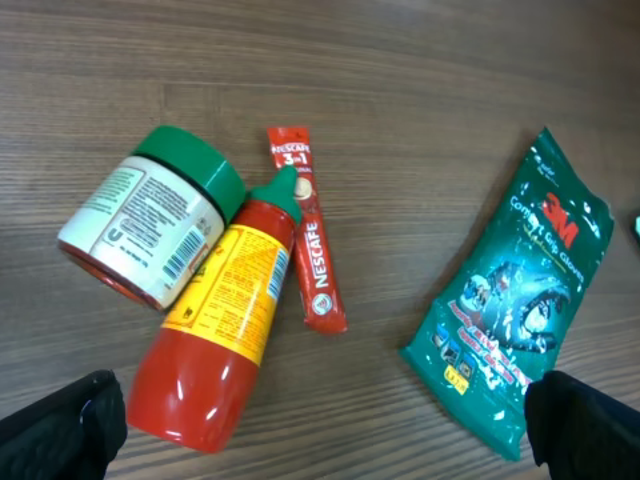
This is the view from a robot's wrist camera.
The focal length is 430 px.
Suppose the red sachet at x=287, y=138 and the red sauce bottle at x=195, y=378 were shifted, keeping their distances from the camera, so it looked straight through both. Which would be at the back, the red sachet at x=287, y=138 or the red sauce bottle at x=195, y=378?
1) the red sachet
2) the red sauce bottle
1
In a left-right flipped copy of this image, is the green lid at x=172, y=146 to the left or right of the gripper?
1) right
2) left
1
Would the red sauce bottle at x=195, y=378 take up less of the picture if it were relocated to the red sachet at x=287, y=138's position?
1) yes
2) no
1
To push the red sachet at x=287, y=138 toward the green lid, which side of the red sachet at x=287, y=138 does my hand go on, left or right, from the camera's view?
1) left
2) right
2
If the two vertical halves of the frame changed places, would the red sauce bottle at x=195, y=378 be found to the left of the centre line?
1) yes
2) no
2
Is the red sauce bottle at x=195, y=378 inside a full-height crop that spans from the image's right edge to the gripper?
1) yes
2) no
2
